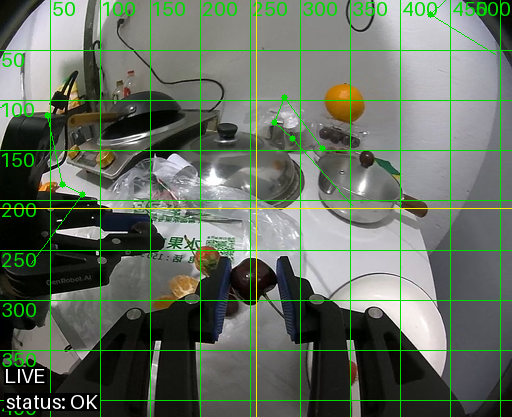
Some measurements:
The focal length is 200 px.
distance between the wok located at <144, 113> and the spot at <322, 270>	22.7 in
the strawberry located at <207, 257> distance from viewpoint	8.3 in
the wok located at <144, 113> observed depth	17.8 in
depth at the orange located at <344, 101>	13.3 in
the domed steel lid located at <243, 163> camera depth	13.3 in
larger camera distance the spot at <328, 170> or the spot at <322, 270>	the spot at <328, 170>
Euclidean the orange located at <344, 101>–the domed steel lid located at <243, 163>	10.0 in
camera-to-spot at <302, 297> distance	3.2 in
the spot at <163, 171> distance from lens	11.1 in
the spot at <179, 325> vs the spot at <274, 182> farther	the spot at <274, 182>
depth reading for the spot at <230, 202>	9.4 in
